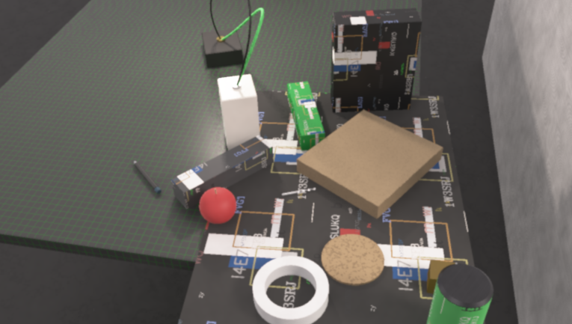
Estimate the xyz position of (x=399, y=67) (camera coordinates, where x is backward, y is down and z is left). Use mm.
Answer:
(-1091, -185, -223)

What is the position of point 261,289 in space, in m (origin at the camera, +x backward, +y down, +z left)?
(-0.804, 0.184, 0.036)

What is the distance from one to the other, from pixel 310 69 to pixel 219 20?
0.353 metres

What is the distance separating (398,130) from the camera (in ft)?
3.474

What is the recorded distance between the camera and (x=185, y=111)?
1.183 m

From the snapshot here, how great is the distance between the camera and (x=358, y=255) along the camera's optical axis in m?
0.870

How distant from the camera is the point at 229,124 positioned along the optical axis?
3.343 feet

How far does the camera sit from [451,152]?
41.47 inches

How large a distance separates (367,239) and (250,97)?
1.060 feet

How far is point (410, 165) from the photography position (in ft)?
3.225

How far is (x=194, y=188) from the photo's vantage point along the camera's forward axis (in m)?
0.947

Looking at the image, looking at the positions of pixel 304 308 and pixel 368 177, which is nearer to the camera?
pixel 304 308

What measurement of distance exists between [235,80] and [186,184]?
0.220 m

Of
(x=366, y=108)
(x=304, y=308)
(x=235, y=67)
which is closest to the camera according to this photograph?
(x=304, y=308)

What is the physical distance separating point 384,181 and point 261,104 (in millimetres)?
361

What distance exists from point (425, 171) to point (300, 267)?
31.7cm

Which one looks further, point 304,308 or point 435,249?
point 435,249

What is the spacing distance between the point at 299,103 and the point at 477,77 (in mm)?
1459

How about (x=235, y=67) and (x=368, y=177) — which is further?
(x=235, y=67)

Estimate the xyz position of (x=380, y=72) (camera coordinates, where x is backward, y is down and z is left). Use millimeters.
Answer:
(-1097, -178, -186)

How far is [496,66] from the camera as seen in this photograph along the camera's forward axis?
2.099 metres

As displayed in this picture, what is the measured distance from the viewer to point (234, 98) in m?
0.986

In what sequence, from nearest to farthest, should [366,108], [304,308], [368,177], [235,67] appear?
[304,308] < [368,177] < [366,108] < [235,67]
